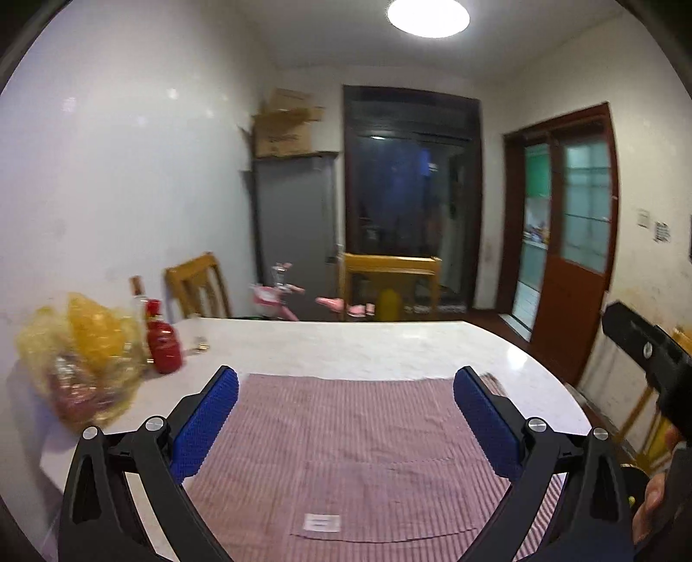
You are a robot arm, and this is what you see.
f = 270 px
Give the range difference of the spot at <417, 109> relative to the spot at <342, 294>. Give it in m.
1.19 metres
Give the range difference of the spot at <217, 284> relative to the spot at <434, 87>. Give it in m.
-0.75 metres
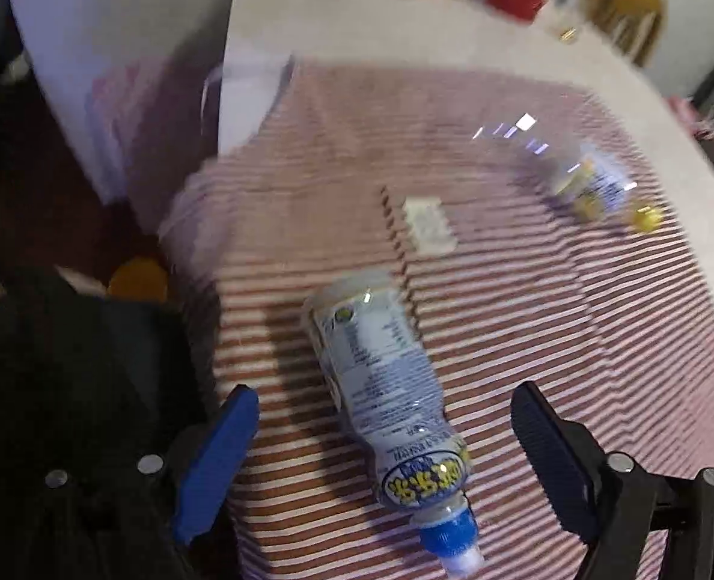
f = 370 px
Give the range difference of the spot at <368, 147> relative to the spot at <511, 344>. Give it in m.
0.05 metres
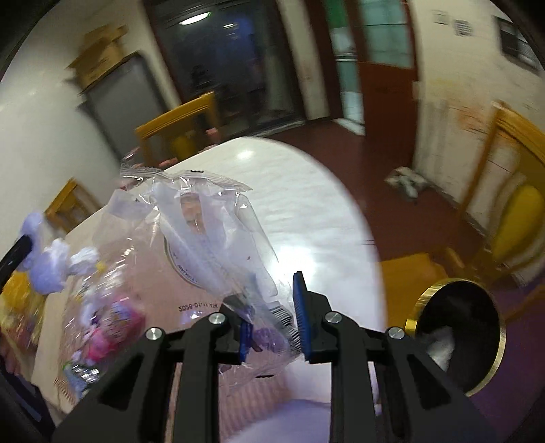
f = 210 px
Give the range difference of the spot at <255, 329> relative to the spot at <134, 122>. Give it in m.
-1.28 metres
